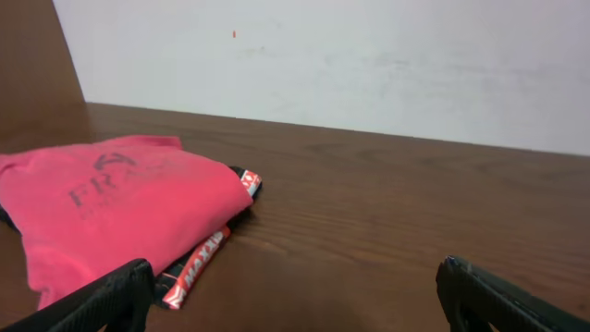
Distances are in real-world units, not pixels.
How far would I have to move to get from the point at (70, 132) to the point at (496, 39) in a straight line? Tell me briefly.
The distance is about 76.2 centimetres.
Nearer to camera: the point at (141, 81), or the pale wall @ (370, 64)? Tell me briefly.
The closer one is the pale wall @ (370, 64).
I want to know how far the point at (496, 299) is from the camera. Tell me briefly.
Somewhere near 6.9 centimetres.
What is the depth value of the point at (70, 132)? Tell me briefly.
The camera is 54.5 centimetres from the point at (70, 132).
